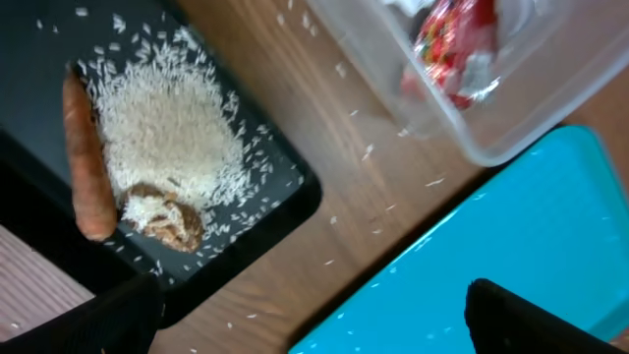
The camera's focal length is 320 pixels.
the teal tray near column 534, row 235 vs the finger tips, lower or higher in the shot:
higher
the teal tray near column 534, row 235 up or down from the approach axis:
down
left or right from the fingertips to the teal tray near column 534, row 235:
right
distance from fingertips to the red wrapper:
239mm
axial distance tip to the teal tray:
219mm
